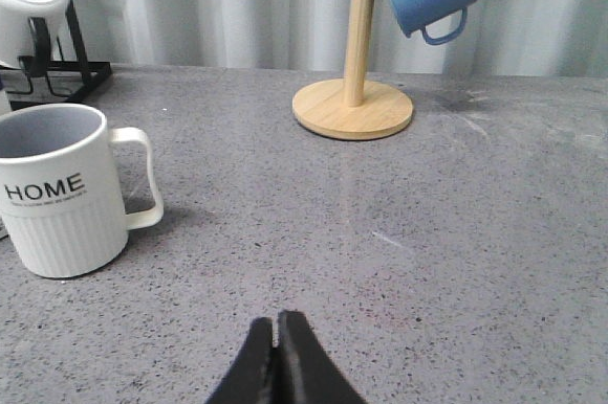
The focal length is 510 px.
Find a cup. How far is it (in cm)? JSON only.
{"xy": [43, 157], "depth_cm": 29.8}
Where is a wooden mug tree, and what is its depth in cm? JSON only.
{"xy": [354, 109], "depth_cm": 53.6}
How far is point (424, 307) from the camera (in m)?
0.321
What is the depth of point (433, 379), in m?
0.278
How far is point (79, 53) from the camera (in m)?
0.610
